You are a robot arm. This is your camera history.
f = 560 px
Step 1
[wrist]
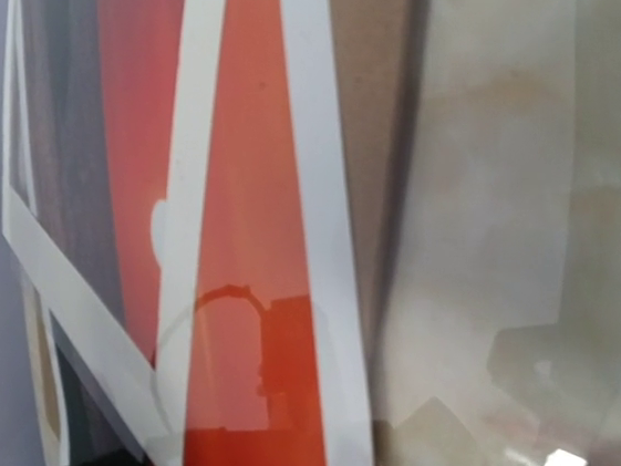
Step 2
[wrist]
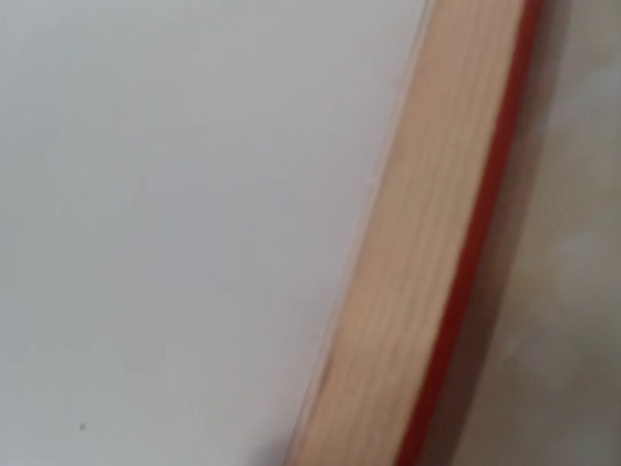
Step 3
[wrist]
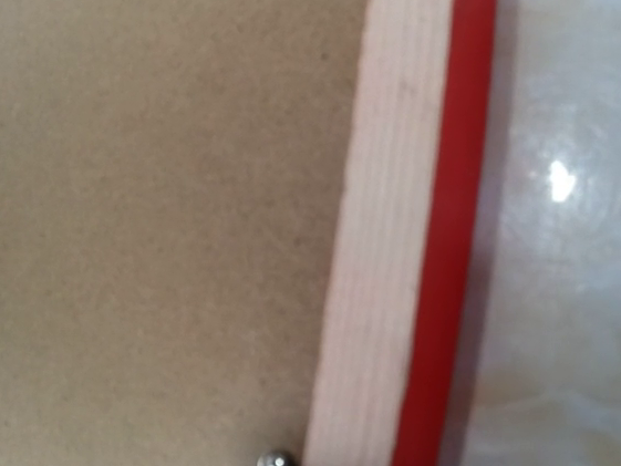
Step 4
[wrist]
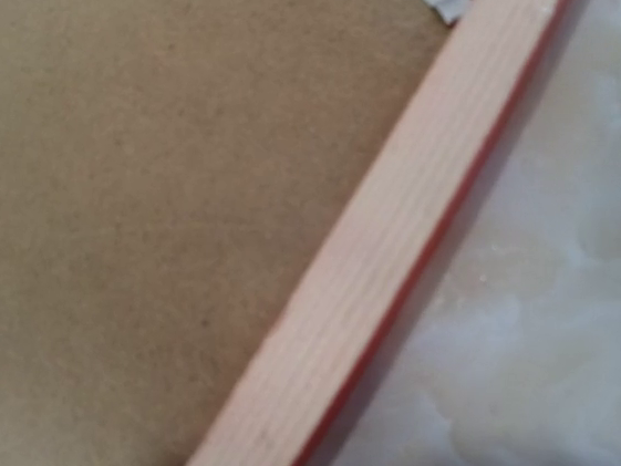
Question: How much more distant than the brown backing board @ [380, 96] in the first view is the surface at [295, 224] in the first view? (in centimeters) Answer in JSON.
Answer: {"answer_cm": 2.5}

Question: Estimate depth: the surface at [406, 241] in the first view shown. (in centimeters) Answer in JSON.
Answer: {"answer_cm": 11.6}

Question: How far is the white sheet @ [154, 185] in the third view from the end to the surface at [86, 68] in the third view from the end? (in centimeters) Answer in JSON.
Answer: {"answer_cm": 5.2}

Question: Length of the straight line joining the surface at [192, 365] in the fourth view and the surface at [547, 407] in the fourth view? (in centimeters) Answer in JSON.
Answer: {"answer_cm": 7.0}

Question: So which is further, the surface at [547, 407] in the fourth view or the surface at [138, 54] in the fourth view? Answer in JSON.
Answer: {"answer": "surface at [138, 54] in the fourth view"}

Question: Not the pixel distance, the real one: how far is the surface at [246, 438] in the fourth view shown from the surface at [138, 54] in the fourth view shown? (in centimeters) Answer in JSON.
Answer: {"answer_cm": 8.8}

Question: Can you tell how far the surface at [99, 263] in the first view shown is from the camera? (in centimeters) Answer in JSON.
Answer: {"answer_cm": 25.8}

